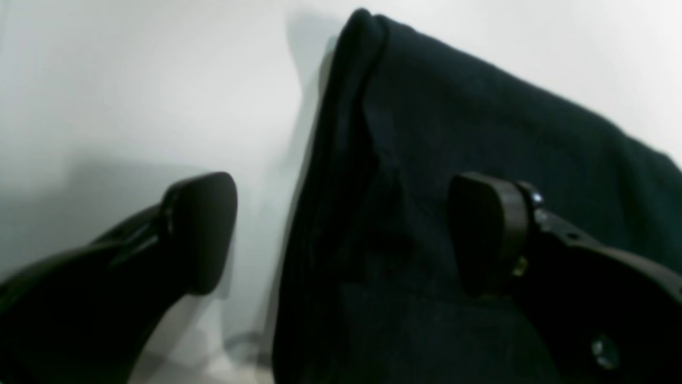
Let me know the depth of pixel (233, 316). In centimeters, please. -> 12.3 cm
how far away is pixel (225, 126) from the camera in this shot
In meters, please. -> 0.125 m
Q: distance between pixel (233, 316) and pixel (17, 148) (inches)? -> 4.0 in
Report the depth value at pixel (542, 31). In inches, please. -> 7.2 in
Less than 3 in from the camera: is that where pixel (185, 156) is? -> no
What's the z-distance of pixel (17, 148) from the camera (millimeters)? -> 105 mm
